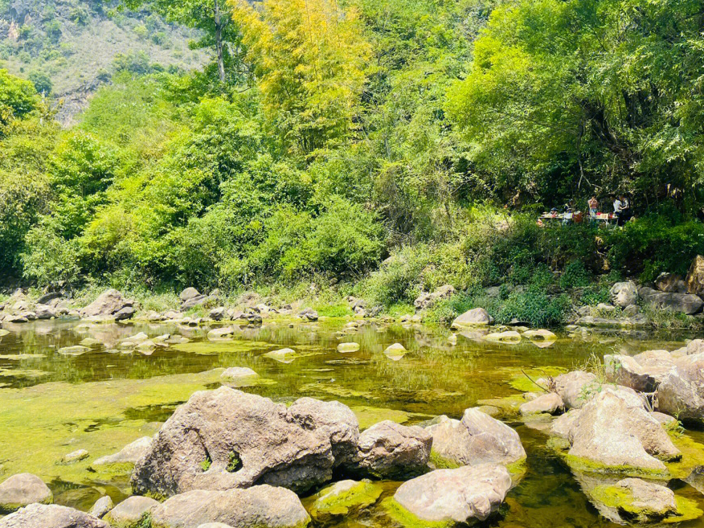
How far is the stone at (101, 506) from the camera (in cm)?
479.3
